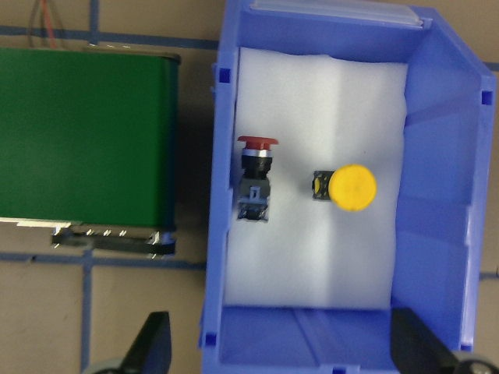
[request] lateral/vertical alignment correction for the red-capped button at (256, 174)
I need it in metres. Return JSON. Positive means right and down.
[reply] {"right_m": -0.007, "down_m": -0.050}
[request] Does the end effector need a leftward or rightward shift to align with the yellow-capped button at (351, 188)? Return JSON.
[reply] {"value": "right"}
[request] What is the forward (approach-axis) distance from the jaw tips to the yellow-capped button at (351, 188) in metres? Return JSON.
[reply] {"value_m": 0.137}
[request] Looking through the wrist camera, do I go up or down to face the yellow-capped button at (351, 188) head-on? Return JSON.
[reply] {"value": "up"}
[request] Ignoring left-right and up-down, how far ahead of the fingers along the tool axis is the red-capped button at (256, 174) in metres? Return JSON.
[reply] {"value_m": 0.174}
